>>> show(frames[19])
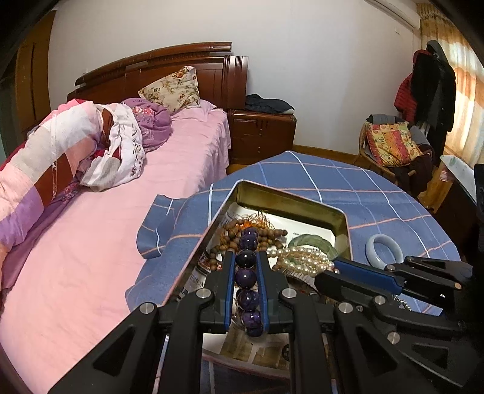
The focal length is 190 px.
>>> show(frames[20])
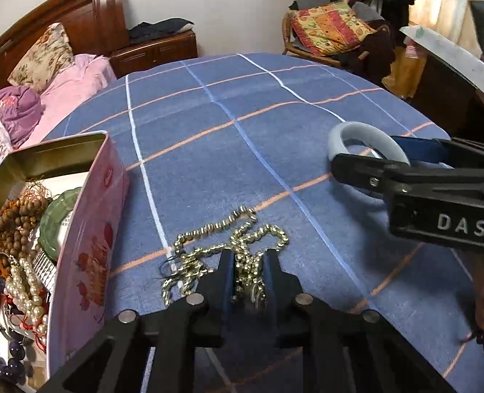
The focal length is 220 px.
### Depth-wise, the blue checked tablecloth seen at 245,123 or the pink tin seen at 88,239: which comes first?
the pink tin

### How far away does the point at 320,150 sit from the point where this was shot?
roughly 18.0 centimeters

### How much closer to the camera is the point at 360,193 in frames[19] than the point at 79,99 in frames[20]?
32.5 centimeters

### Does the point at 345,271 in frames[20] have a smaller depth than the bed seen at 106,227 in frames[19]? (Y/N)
Y

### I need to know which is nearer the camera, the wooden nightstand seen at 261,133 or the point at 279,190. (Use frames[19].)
the point at 279,190

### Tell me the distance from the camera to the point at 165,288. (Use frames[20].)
roughly 11.6 centimeters

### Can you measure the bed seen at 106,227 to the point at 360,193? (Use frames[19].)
roughly 61.1 centimeters

